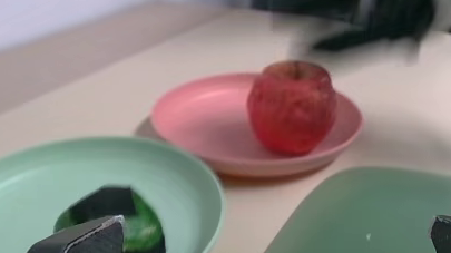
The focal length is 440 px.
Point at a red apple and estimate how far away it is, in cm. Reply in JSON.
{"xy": [292, 106], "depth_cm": 34.2}
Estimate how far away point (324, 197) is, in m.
0.327
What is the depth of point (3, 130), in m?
0.429
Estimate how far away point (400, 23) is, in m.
0.297
